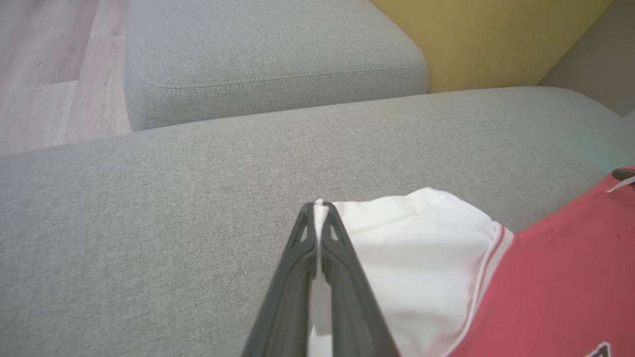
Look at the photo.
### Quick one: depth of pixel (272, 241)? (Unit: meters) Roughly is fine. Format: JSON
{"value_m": 0.17}

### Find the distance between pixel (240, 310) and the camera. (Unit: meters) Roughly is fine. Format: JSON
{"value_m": 0.14}

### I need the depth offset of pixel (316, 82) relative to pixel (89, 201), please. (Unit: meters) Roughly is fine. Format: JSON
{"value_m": 0.22}

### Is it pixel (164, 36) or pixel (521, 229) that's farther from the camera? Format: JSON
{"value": "pixel (164, 36)"}

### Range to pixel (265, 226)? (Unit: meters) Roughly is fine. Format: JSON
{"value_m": 0.18}

